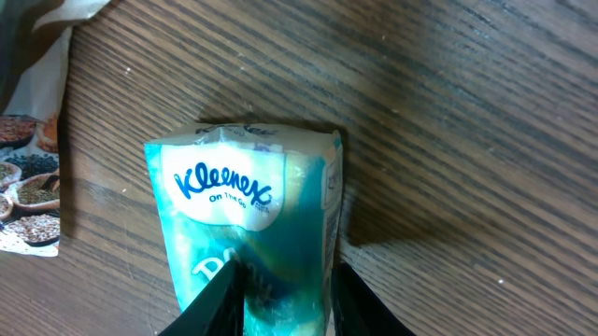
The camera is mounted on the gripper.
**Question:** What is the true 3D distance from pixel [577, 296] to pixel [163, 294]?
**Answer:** Around 16.0 cm

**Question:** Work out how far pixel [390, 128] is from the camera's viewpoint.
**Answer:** Around 8.8 cm

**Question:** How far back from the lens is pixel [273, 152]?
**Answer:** Around 7.2 cm

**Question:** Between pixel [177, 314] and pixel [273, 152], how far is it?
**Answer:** Around 11.9 cm

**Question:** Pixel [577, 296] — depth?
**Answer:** Around 9.1 cm

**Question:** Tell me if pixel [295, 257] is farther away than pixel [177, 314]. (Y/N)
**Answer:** N

